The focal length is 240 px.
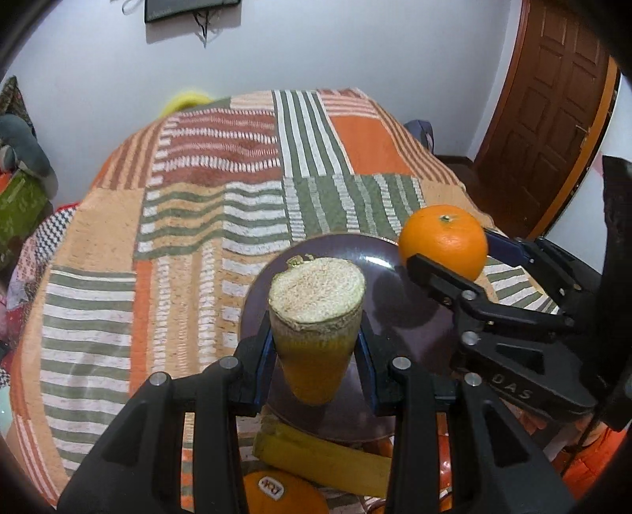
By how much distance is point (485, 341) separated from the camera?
0.250 feet

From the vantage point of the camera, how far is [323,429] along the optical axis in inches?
5.72

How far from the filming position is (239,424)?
0.473 ft

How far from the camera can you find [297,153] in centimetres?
35.3

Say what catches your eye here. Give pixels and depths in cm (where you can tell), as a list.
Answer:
- striped patchwork cloth [198,222]: 26.3 cm
- dark purple plate [411,312]: 21.3 cm
- wooden door [545,107]
- orange [442,245]: 13.1 cm
- sticker [270,488]

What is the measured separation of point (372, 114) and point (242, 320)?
1.580 feet

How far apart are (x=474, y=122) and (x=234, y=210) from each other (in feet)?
6.996

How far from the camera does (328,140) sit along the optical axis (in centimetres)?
38.0

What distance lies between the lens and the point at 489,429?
4.5 centimetres

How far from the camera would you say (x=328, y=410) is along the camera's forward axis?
0.158 metres

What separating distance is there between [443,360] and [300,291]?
169 mm

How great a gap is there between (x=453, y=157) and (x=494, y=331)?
7.123ft

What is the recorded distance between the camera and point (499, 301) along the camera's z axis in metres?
0.229

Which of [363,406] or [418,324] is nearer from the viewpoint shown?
[363,406]

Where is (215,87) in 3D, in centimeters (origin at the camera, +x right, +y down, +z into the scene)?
(-46.1, -75.8, 83.4)

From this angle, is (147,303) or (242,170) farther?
(242,170)

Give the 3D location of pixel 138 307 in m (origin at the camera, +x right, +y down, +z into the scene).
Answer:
(-0.188, 0.055, 0.200)

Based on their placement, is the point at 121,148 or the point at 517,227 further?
the point at 517,227
